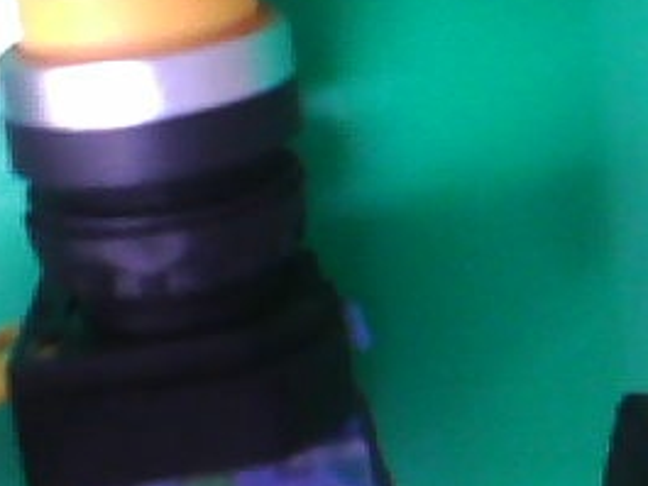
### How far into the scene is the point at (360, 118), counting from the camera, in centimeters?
14.1

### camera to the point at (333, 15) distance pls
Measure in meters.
0.138

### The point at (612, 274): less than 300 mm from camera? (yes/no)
Yes.

